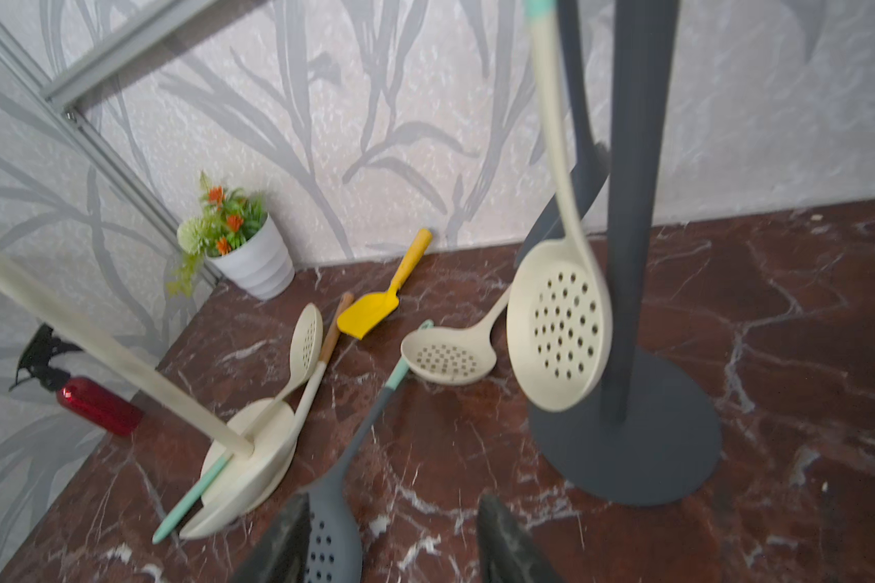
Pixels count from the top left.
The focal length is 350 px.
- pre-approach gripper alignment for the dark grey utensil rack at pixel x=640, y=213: 12.0 centimeters right and 5.2 centimeters up
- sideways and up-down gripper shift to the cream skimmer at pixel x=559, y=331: 8.2 centimeters right and 0.3 centimeters up
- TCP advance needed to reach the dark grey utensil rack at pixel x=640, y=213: 10.9 centimeters
